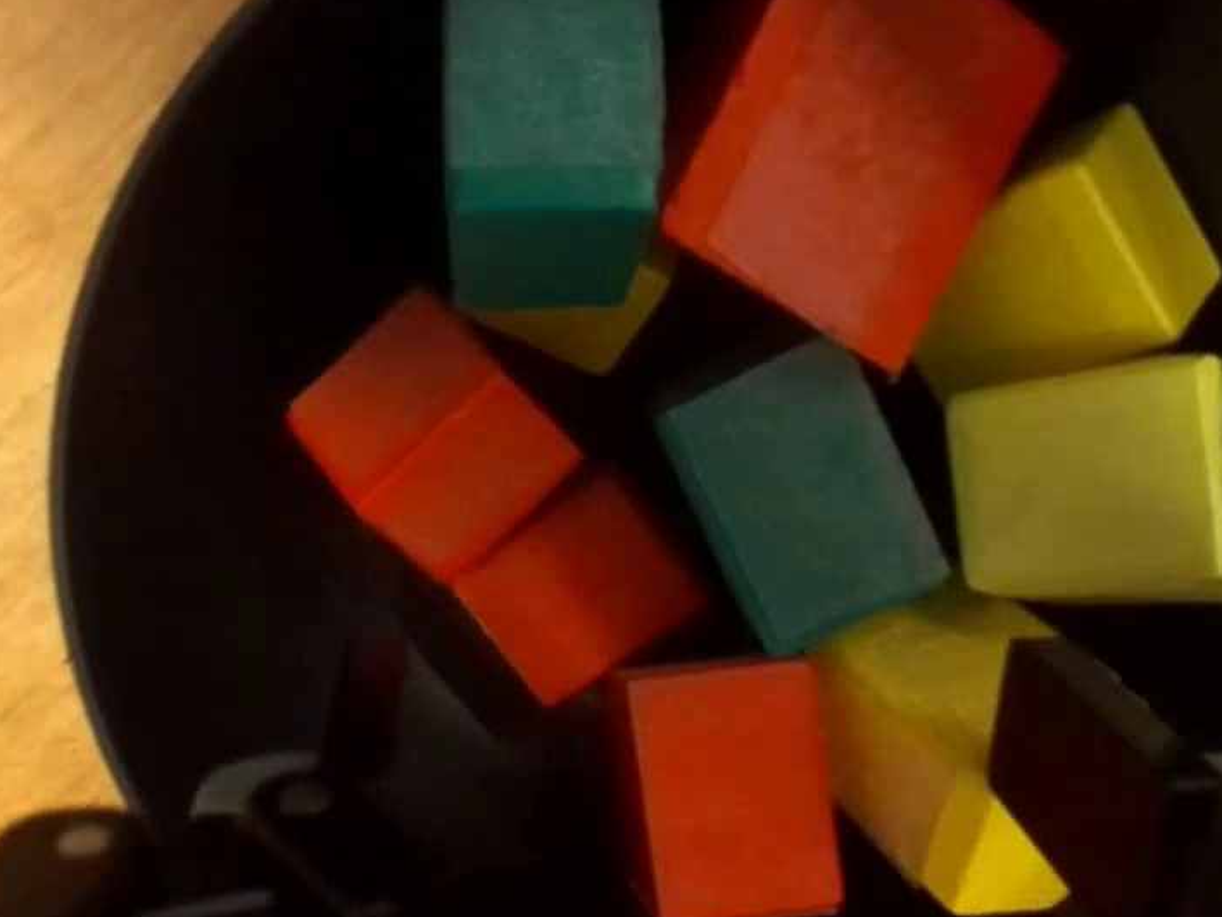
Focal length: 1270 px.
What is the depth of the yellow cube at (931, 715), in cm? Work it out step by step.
Actual size ≈ 4.4 cm
Endpoints: (923, 602), (945, 906)
Size in the image = √((945 - 923)² + (906 - 602)²) = 305 px
Depth = focal length × actual size / size in the image = 1270 × 4.4 / 305 = 18.3 cm
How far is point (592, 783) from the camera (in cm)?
22.1
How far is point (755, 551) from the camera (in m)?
0.18
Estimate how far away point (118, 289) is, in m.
0.15
